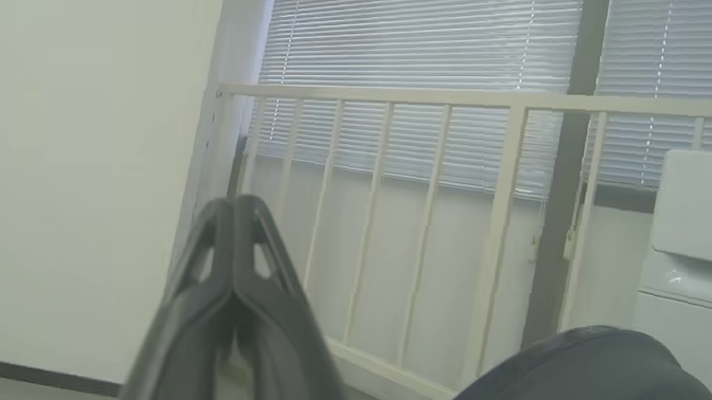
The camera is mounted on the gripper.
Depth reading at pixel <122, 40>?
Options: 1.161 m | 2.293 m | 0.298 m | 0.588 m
1.161 m
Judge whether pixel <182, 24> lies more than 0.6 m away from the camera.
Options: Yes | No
Yes
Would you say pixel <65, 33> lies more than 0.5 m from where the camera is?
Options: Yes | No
Yes
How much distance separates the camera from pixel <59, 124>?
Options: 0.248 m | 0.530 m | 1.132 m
1.132 m
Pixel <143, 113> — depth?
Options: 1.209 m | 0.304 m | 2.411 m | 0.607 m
1.209 m
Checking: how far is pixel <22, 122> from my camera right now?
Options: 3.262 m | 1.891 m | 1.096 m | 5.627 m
1.096 m
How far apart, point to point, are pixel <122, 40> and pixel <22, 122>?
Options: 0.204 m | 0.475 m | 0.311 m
0.311 m
